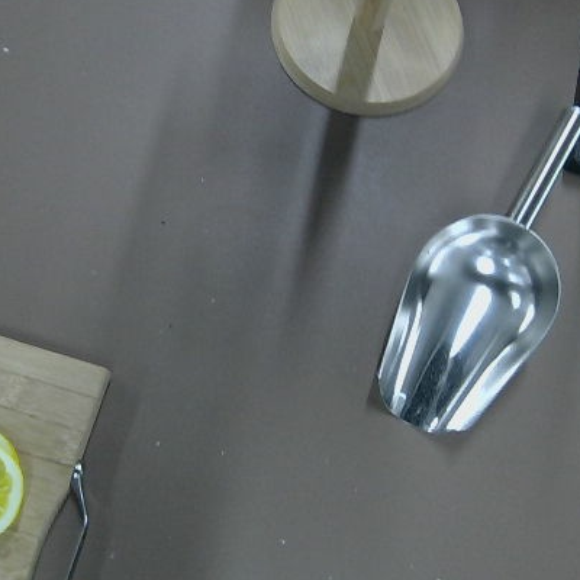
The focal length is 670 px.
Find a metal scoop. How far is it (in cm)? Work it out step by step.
Position in the image: (480, 300)
Endpoints: (446, 228), (555, 315)
Span in the image = √((555 − 446)² + (315 − 228)²) = 139 px
True span ≈ 9.0 cm
Depth = focal length × true span ÷ span in the image = 670 × 9.0 ÷ 139 = 43.4 cm
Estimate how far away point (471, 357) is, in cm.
44.5
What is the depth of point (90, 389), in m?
0.432
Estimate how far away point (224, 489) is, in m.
0.437
